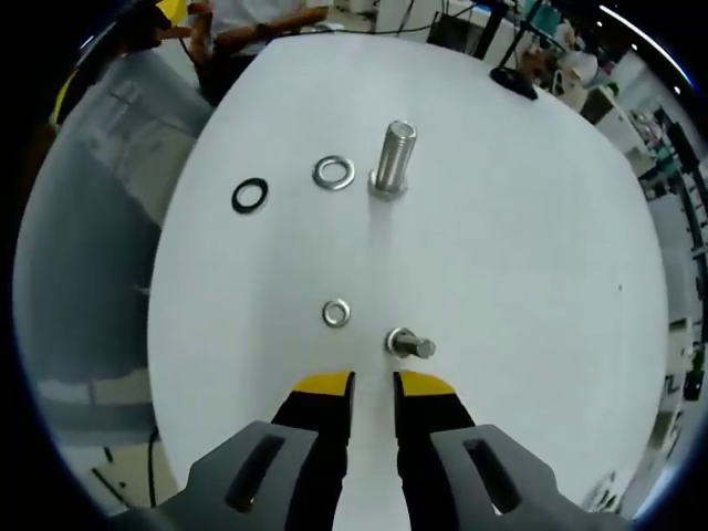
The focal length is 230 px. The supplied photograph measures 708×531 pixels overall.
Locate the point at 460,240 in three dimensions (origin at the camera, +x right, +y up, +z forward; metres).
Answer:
(0.078, 0.023, 0.175)

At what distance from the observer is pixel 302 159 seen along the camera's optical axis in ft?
0.599

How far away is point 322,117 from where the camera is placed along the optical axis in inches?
7.75

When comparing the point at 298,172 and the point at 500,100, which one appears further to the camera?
the point at 500,100

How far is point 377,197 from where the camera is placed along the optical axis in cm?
17.7

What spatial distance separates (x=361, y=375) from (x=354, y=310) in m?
0.045

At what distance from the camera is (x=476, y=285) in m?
0.167

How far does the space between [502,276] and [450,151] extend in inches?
5.05

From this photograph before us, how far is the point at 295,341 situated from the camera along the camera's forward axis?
0.149 m

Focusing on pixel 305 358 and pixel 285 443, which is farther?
pixel 305 358

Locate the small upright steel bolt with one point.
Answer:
(409, 344)

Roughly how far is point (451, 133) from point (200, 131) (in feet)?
1.120

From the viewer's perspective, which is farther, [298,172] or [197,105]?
[197,105]

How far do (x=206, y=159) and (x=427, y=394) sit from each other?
261 millimetres

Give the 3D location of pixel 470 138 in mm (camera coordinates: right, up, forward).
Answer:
(118, 142, 206)

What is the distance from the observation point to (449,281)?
0.544 ft

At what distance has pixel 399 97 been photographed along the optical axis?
8.41 inches

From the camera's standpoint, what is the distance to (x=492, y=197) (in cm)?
18.9
